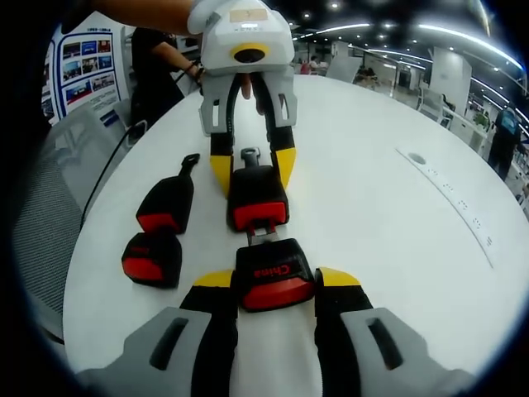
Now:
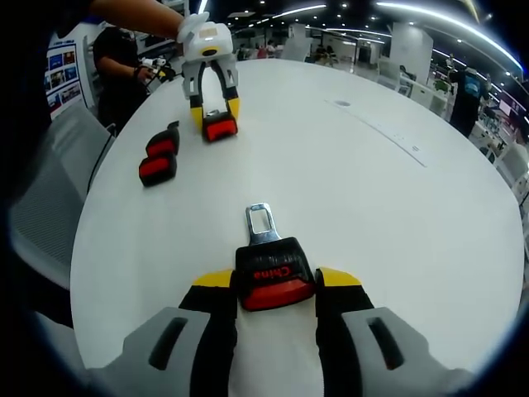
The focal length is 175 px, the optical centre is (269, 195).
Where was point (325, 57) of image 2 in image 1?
[366, 79]
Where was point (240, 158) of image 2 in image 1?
hidden
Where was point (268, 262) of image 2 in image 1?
moved
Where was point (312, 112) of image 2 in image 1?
[388, 167]
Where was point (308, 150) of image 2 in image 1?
[394, 260]
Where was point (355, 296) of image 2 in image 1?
on the gripper
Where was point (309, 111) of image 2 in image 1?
[385, 165]
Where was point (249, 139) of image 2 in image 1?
[304, 220]
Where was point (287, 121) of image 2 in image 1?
[360, 186]
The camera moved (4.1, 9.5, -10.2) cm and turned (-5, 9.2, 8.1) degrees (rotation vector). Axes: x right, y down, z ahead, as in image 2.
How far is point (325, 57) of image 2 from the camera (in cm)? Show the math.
Same point in image 1: (366, 79)
Lens distortion: too large to triangulate
Depth by eye ≈ 341.8 cm
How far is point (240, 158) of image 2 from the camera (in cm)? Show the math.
Same point in image 1: hidden, so can't triangulate
Depth by eye ≈ 23.2 cm
